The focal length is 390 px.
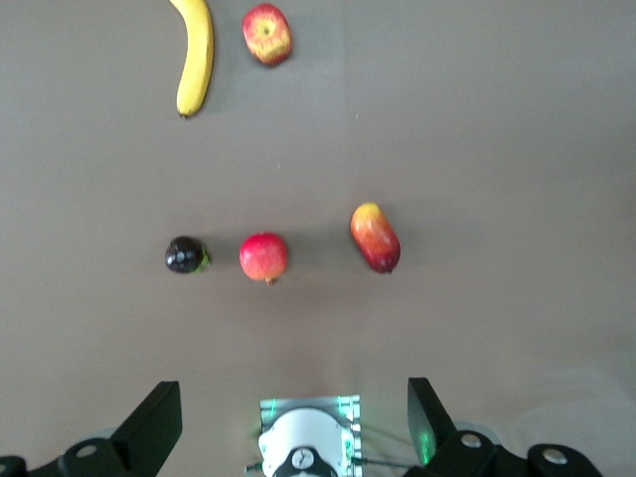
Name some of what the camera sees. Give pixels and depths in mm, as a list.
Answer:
- banana [196, 55]: 545 mm
- apple [266, 33]: 541 mm

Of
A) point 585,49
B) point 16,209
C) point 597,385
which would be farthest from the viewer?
point 597,385

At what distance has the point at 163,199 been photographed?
64.4cm

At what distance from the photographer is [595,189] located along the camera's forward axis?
2.139ft

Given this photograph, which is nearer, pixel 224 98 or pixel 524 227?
pixel 224 98

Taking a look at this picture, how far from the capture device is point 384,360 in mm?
745

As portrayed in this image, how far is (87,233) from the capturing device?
65.8cm

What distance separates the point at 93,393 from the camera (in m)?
0.755

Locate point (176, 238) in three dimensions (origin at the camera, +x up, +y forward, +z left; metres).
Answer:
(0.008, 0.664, 0.250)

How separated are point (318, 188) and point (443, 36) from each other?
29.9 cm

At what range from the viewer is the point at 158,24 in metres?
0.566

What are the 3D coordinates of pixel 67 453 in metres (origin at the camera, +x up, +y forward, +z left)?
(-0.056, 0.101, 0.067)

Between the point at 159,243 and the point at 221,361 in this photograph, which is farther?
the point at 221,361

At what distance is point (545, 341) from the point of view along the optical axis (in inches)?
29.18

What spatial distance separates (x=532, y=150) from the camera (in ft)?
2.067

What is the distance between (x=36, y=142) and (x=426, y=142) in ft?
2.063

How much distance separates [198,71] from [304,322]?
0.453 metres

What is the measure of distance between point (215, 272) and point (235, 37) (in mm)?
383
